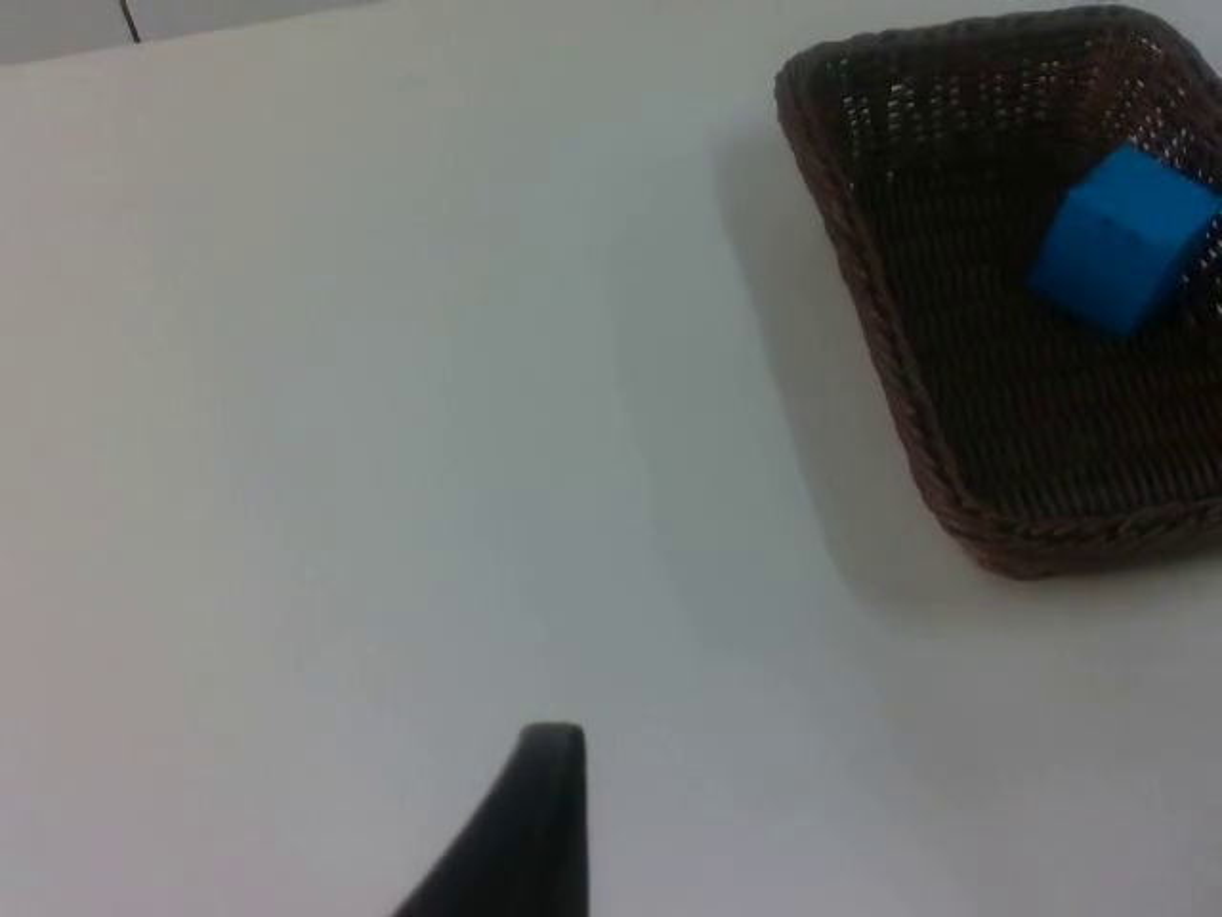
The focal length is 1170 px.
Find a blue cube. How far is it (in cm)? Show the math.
Pixel: (1125, 237)
Opposite edges: (1062, 200), (1182, 277)
Size in the image = √((1182 - 1062)² + (277 - 200)²) = 143 px
Real size ≈ 6.0 cm
Depth = focal length × real size / size in the image = 1170 × 6.0 / 143 = 49.1 cm
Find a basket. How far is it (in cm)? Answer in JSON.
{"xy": [862, 285], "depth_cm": 46.1}
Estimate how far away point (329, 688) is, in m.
0.431
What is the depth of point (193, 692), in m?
0.432
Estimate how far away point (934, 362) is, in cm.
50.8
